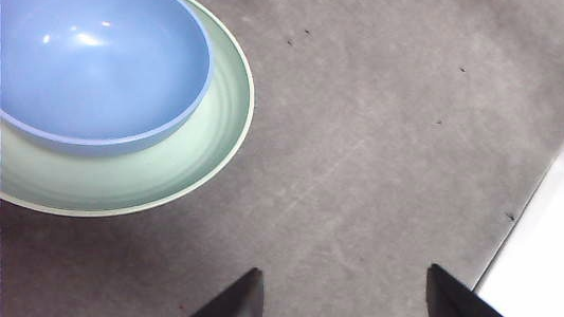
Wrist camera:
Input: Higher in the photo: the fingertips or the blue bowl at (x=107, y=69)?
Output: The blue bowl at (x=107, y=69)
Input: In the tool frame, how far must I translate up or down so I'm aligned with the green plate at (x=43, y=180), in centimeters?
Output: Down 3.2 centimetres
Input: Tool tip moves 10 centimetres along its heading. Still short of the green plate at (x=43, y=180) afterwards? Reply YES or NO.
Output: YES
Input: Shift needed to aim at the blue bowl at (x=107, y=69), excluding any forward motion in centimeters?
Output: Left 15.9 centimetres, up 1.9 centimetres
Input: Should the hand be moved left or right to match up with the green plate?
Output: Left
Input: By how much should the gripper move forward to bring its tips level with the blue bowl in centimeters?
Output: 21.6 centimetres
